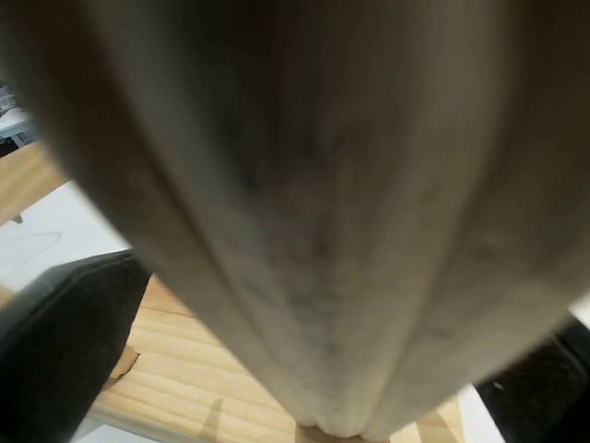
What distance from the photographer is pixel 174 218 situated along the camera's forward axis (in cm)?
7.1

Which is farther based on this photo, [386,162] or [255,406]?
[255,406]

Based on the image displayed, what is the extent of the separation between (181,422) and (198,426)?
0.035 ft

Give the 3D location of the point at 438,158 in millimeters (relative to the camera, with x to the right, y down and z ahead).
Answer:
(34, -19, 66)

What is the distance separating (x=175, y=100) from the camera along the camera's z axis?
0.247 ft

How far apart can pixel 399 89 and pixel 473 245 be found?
4.0cm

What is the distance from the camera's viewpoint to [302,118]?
71 millimetres

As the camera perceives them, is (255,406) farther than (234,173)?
Yes

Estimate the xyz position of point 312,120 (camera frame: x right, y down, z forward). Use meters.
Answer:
(0.005, -0.030, 0.071)

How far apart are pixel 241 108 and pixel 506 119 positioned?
6.3 cm

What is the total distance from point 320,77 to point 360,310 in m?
0.059

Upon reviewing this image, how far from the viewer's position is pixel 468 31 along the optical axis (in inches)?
2.45

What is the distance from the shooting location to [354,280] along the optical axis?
0.071 metres

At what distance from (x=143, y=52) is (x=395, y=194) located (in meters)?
0.075

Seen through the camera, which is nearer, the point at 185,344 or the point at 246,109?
the point at 246,109

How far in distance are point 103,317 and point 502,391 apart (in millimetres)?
96

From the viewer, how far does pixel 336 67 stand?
68 mm

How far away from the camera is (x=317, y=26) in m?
0.066

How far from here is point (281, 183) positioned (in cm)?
7.3

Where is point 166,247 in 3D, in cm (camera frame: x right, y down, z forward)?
(-3.3, 0.3, 7.3)

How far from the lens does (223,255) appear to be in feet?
0.244
